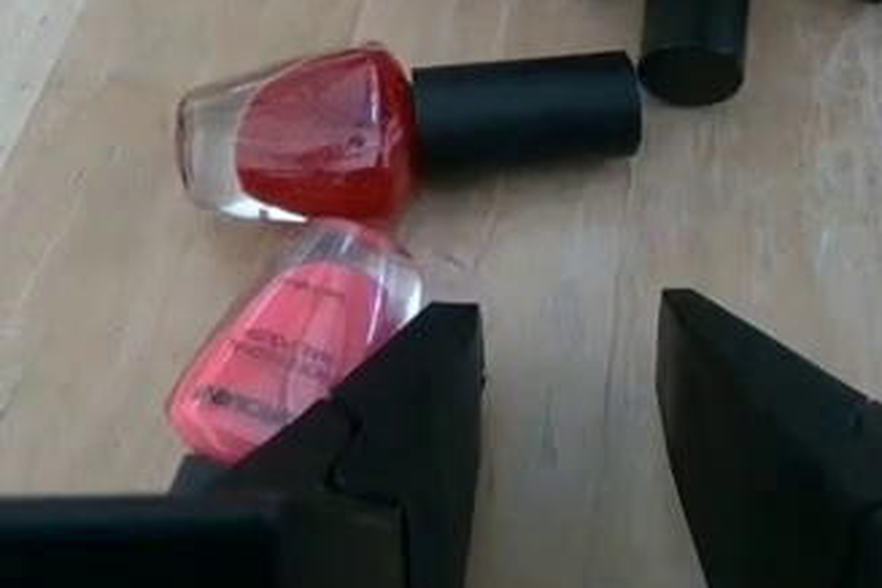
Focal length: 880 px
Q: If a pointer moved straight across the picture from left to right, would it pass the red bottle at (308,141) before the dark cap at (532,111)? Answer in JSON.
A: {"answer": "yes"}
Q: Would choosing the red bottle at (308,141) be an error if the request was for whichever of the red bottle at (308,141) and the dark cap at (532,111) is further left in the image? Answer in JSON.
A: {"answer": "no"}
